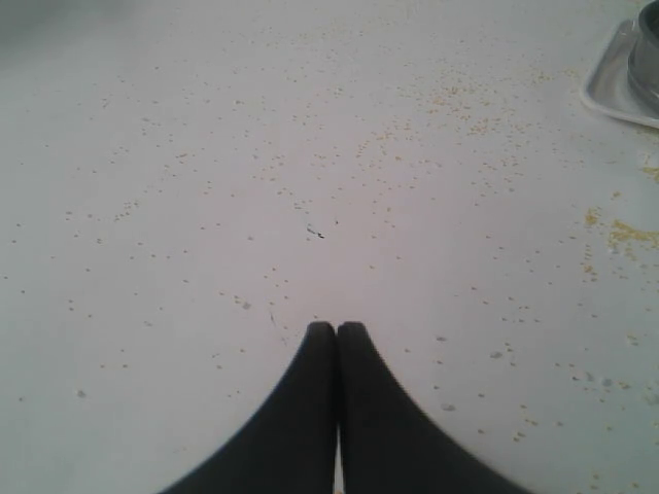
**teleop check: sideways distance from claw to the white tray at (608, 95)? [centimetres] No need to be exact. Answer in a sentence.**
The left/right displacement of the white tray at (608, 95) relative to the tool tip is 23 centimetres right.

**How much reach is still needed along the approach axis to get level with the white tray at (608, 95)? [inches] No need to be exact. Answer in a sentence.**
Moving straight along its axis, the tool tip reaches the level of the white tray at (608, 95) after 13 inches.

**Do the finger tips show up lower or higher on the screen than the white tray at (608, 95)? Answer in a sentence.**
In the camera image, the finger tips appear lower than the white tray at (608, 95).

